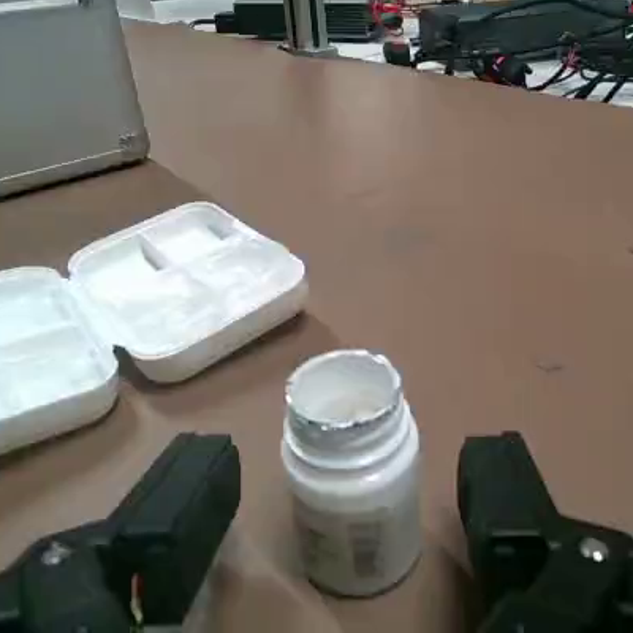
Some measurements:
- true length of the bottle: 6 cm
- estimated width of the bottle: 3 cm
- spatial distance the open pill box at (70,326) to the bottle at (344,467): 16 cm
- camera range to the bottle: 13 cm
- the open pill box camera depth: 24 cm
